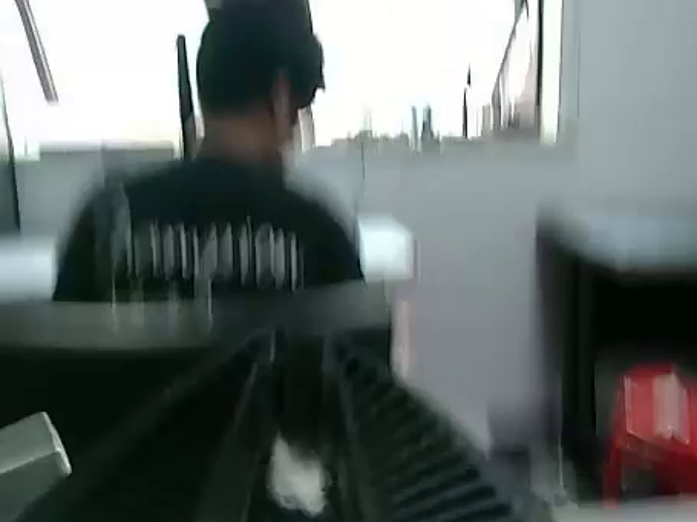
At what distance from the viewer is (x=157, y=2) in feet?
6.365

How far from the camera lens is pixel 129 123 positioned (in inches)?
78.83

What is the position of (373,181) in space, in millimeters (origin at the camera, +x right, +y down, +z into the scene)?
(75, -244, 2100)

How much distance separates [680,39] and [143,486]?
7.775 feet

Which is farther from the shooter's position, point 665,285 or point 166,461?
point 665,285

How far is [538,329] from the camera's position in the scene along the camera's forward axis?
223.1 cm

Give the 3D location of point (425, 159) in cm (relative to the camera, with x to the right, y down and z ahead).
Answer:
(23.4, -30.9, 210.5)

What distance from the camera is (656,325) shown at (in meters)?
1.803

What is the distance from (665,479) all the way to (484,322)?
87.3cm

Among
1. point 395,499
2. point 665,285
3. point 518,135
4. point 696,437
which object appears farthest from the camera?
point 518,135

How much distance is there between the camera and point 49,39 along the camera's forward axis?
1.933 metres

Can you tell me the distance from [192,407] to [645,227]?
2.013 metres

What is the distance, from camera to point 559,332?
7.330ft

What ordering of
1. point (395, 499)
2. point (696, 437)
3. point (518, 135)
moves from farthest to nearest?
point (518, 135) → point (696, 437) → point (395, 499)

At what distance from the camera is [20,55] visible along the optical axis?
1932 mm

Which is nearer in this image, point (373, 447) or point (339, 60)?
point (373, 447)

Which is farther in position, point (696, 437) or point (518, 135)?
point (518, 135)

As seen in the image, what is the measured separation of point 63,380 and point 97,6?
1620 millimetres

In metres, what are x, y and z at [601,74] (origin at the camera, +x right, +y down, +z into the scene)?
(0.769, -0.569, 2.108)

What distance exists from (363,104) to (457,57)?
12.44 inches

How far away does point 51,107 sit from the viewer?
6.466ft

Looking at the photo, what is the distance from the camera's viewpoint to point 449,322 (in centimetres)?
220.9

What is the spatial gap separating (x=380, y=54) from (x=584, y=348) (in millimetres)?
1027
